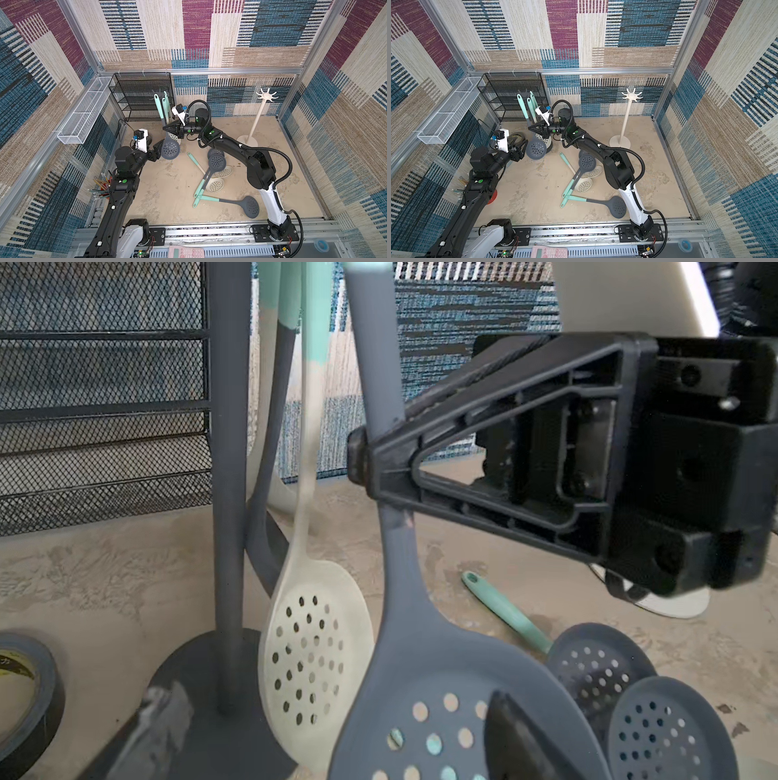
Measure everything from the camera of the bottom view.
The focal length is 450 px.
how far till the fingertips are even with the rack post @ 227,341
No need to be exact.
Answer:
~14cm
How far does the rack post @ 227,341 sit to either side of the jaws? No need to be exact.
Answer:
Left: 5cm
